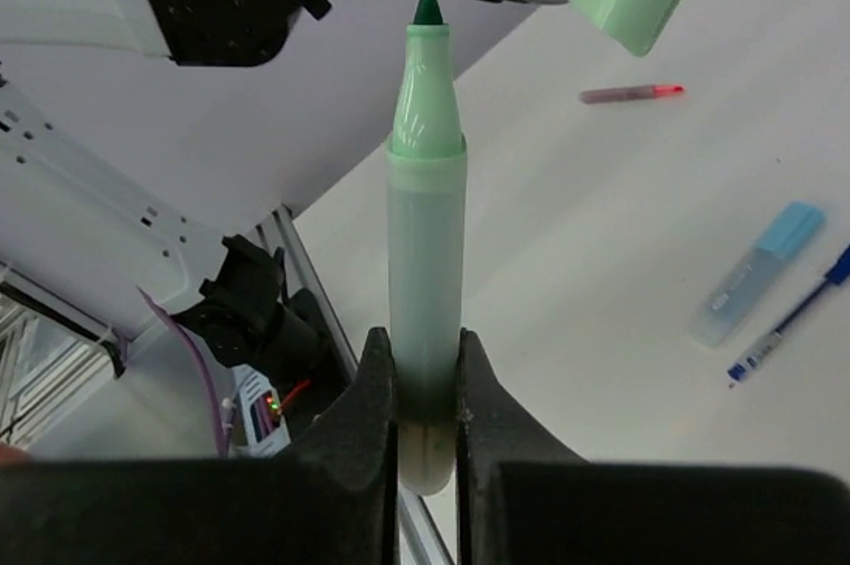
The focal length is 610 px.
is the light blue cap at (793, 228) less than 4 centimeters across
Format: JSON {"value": true}
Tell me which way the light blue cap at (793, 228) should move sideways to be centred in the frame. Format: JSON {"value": "left"}
